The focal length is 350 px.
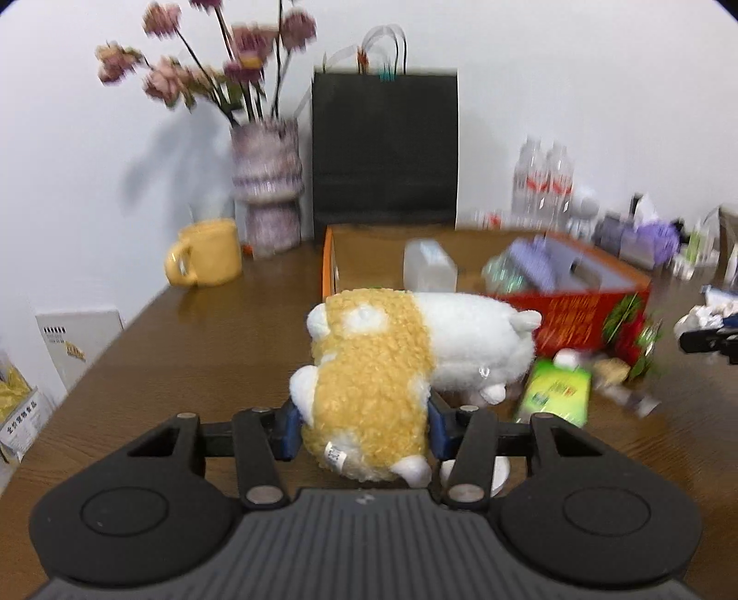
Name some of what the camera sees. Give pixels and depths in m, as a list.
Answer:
- red cardboard box (595, 309): 0.265 m
- yellow mug (205, 254): 0.455 m
- black paper bag (385, 147): 0.541 m

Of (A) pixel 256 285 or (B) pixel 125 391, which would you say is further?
(A) pixel 256 285

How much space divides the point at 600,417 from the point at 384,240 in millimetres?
336

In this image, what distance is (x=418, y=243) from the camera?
386mm

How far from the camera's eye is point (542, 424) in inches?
3.42

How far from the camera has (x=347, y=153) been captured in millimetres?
540

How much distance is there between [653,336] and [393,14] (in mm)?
714

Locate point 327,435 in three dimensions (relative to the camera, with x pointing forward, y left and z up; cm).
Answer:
(11.1, 1.3, -4.3)

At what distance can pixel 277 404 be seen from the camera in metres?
0.251

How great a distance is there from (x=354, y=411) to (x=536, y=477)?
0.066 m

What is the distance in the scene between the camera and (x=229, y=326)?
0.364 m

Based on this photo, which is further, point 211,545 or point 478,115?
point 478,115

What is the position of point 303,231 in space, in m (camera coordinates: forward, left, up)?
(0.682, 0.129, 0.159)

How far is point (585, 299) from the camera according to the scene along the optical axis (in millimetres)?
258

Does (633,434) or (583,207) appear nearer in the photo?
(633,434)

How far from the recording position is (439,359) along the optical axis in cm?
15.7

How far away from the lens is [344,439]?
0.110 m

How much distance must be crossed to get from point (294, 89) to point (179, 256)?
16.31 inches
